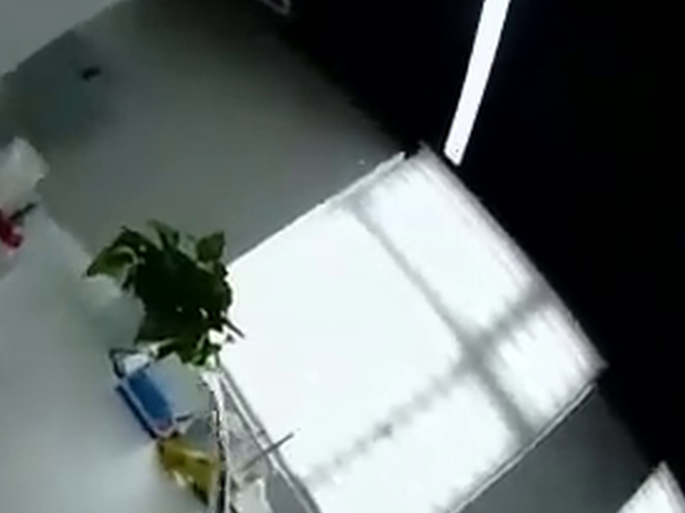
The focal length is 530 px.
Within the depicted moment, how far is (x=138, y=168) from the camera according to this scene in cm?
291.4

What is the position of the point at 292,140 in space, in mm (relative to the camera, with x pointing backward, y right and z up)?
(-3103, -278, 692)

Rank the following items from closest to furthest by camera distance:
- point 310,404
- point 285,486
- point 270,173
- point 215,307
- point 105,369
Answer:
point 105,369, point 215,307, point 285,486, point 310,404, point 270,173

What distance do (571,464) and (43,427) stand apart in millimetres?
2794

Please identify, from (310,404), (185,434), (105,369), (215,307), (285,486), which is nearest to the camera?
(105,369)

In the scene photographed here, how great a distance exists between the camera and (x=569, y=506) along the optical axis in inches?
97.16

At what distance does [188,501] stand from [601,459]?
8.396 ft

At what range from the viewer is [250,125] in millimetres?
3113

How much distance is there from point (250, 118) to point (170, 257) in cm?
210.6

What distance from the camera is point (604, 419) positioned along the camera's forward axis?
2674 mm

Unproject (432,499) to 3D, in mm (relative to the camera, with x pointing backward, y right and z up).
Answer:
(-2439, 508, -1186)

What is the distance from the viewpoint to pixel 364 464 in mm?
2478

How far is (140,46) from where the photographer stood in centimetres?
327.7

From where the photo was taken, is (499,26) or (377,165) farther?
(377,165)

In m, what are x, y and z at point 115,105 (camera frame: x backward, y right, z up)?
(-3.061, -1.400, 1.001)

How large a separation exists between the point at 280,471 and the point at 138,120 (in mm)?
2234

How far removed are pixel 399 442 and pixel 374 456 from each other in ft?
0.485

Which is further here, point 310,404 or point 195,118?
point 195,118

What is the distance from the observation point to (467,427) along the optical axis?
2604 millimetres

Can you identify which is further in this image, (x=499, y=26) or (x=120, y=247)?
(x=499, y=26)

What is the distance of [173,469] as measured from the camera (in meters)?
0.919

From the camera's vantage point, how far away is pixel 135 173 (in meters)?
2.901

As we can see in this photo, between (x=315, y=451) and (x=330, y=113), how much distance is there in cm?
198.7
